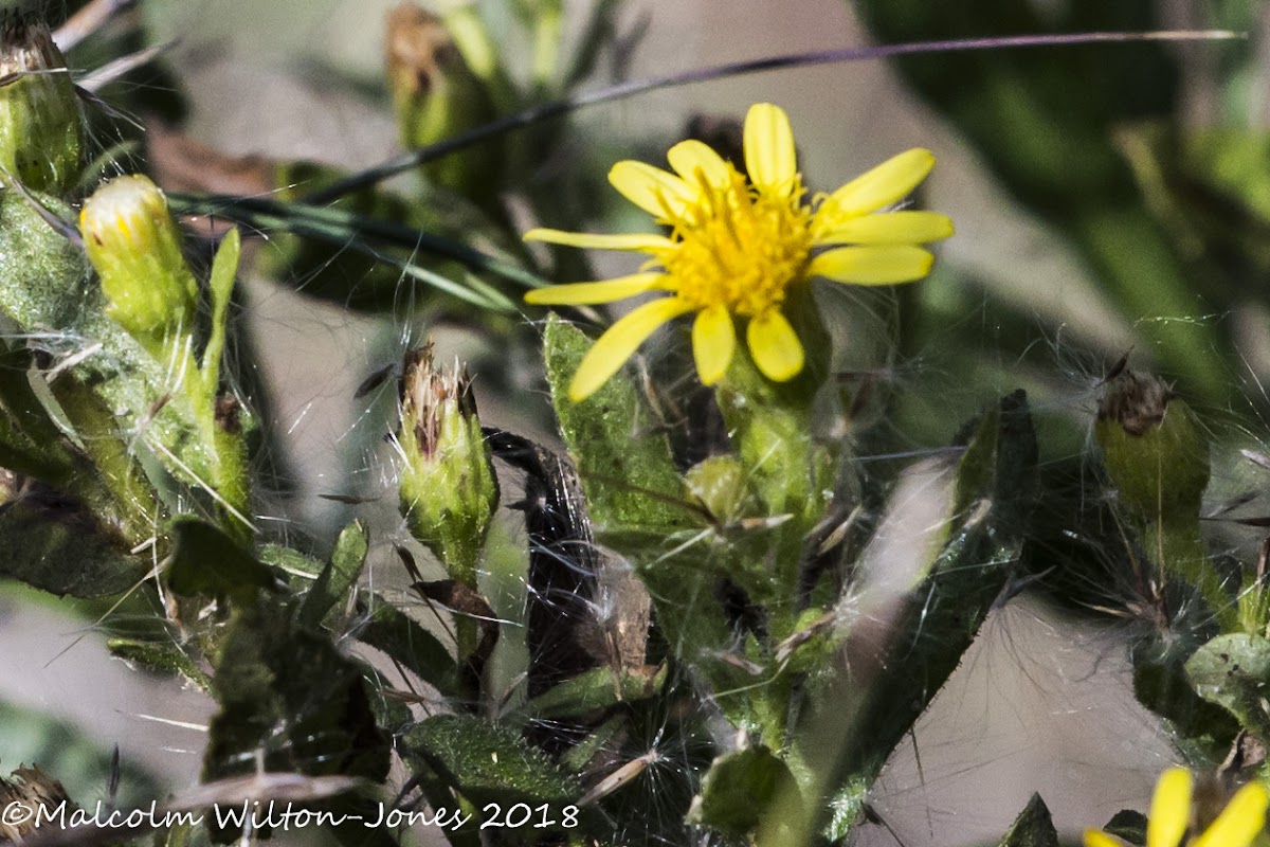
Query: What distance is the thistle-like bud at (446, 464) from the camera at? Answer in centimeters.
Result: 10.0 cm
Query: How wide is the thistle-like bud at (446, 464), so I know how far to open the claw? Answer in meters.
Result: 0.004 m
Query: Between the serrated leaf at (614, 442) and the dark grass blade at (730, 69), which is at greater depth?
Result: the dark grass blade
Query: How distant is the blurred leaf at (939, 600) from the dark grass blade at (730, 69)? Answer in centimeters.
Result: 4.0 cm
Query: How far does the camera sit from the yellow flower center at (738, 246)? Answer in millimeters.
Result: 97 mm
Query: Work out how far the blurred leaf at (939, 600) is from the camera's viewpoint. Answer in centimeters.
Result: 10.0 cm
